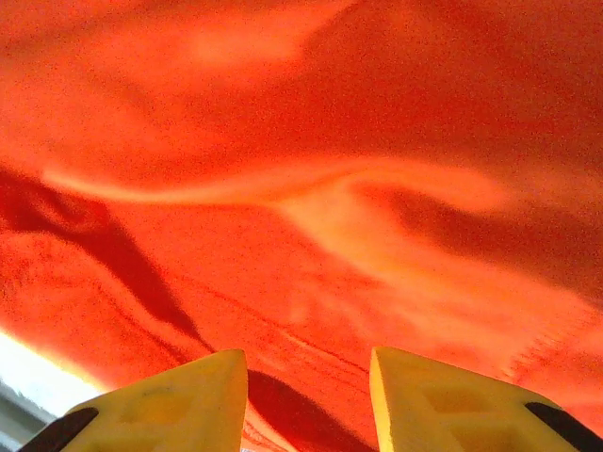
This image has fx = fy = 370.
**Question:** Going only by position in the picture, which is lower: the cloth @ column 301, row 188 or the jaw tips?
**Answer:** the jaw tips

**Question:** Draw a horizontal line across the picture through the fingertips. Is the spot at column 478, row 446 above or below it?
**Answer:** below

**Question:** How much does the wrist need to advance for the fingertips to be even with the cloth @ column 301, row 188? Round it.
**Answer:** around 3 inches

